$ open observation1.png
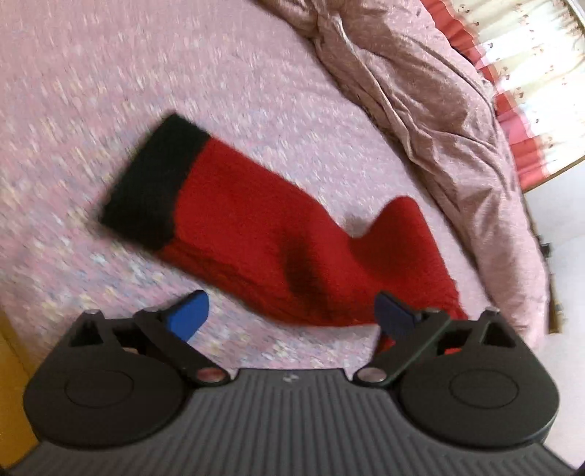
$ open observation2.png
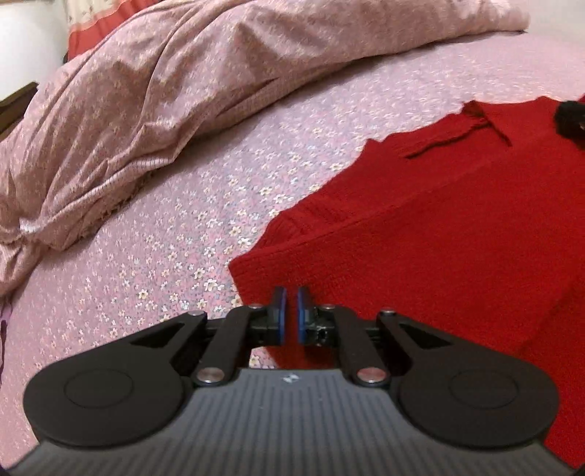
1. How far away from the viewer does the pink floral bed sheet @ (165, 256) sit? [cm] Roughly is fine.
Around 26 centimetres.
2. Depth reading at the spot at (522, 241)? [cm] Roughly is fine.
About 14 centimetres.
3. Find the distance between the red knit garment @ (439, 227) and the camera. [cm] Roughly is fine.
Maybe 17 centimetres.
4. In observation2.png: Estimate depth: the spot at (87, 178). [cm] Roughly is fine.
That's 30 centimetres.
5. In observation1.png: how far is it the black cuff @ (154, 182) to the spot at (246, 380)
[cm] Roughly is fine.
Roughly 13 centimetres in a straight line.
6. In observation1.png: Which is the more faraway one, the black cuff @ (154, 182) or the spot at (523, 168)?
The spot at (523, 168) is the farther one.
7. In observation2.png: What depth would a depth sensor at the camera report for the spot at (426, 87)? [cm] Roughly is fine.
Roughly 31 centimetres from the viewpoint.
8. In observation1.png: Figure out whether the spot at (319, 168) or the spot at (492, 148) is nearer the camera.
the spot at (319, 168)
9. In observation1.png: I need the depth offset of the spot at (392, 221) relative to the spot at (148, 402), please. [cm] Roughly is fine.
Around 20 centimetres deeper.
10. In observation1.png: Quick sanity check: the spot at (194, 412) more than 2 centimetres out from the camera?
Yes
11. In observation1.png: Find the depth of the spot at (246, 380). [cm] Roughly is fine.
It's about 6 centimetres away.
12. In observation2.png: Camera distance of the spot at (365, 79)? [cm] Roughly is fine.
Roughly 36 centimetres.
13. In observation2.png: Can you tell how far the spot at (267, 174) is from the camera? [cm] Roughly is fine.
The camera is 28 centimetres from the spot at (267, 174).
